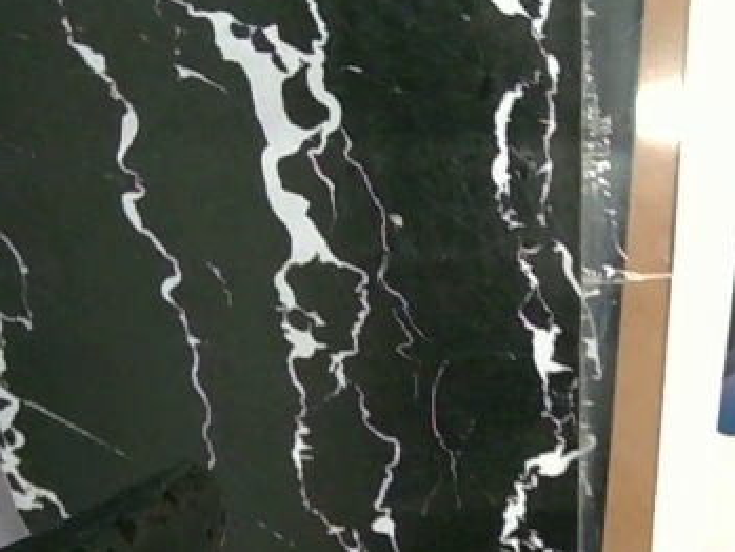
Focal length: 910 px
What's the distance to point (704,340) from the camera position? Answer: 23.2 cm.
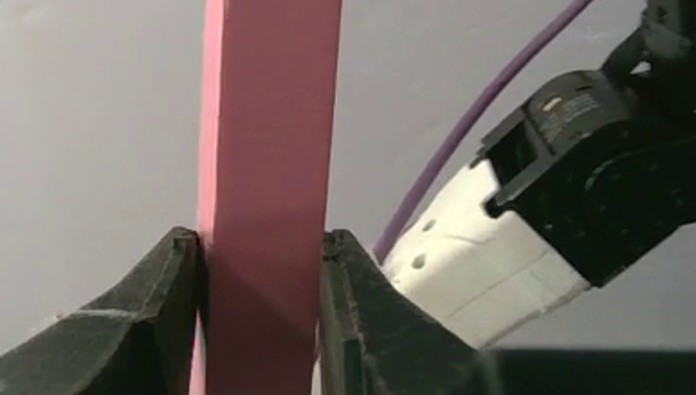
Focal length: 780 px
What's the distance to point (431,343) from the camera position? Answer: 9.0 cm.
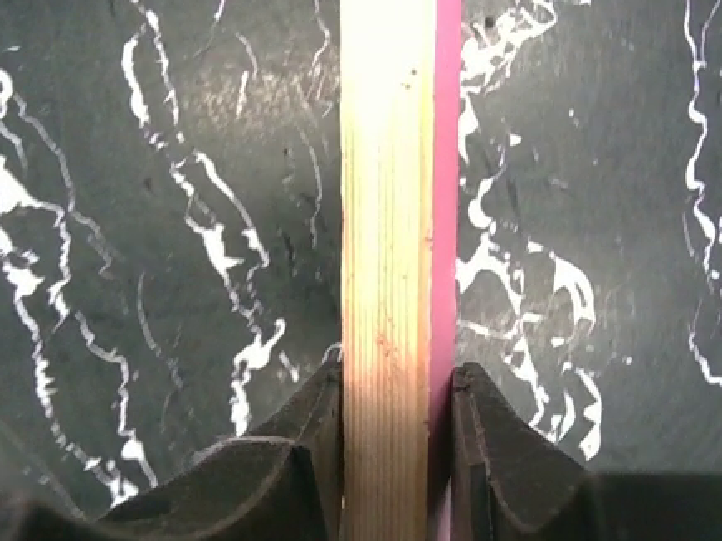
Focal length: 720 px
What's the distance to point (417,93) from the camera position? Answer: 11.2 cm.
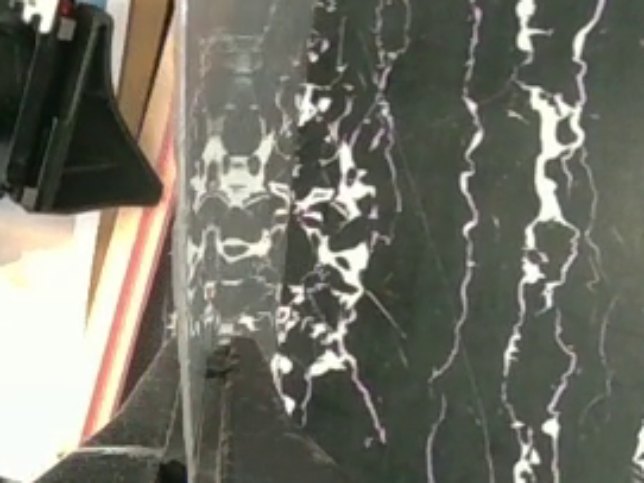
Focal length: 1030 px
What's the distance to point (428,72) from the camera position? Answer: 50.6 cm.
